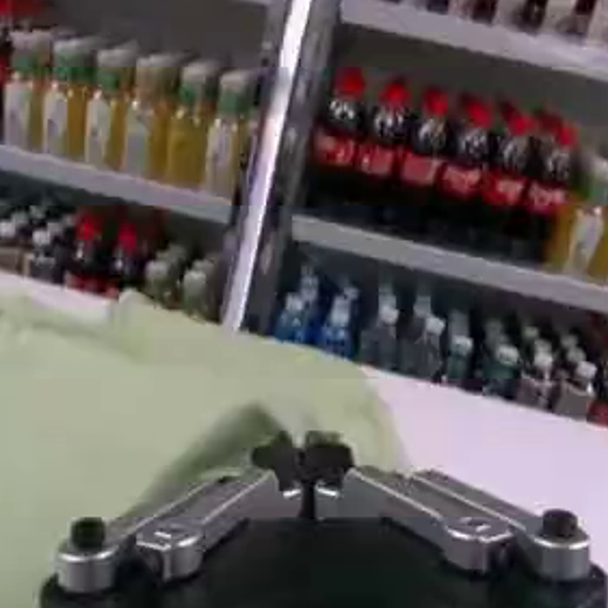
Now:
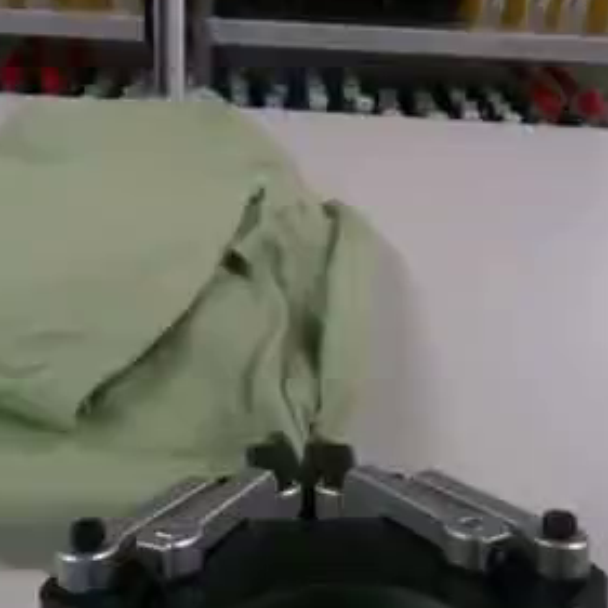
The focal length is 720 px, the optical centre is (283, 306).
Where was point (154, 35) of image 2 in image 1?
[237, 220]
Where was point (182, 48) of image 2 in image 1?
[259, 234]
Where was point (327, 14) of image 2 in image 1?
[412, 232]
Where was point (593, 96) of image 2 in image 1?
out of view
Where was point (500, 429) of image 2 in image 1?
out of view
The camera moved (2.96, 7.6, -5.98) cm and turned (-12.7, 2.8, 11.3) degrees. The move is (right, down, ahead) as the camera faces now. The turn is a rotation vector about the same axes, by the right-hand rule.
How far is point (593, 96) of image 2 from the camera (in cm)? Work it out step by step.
In image 1: out of view, so can't triangulate
Depth ≈ 135.9 cm
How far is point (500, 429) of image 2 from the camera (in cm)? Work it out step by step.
In image 1: out of view, so can't triangulate
Depth ≈ 27.2 cm
